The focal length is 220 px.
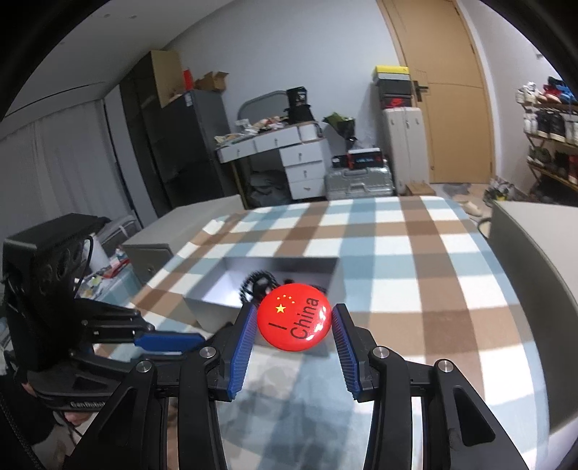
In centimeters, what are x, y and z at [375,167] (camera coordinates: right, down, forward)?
(53.1, -55.4, 134.2)

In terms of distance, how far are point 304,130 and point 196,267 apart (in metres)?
1.511

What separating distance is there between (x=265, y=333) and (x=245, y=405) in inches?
5.08

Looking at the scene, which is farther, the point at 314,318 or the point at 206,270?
the point at 206,270

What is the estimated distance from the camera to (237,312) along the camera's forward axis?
0.722 feet

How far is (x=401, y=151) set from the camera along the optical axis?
4.470 feet

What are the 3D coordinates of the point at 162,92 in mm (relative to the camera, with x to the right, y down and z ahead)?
(-1463, -1740, 1648)

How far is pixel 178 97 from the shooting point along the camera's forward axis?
1.567 m

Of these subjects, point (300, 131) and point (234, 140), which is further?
point (234, 140)

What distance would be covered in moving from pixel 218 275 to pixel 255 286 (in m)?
0.077

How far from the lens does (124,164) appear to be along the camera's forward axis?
2277 mm

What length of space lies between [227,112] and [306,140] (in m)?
1.143

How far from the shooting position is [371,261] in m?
0.335

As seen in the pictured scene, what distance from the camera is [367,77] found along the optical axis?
148.4 centimetres

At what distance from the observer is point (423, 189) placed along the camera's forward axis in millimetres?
1288

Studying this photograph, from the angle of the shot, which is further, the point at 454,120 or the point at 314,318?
the point at 454,120

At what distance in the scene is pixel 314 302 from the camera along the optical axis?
0.123m

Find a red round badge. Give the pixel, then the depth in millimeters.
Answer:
[294,316], 117 millimeters
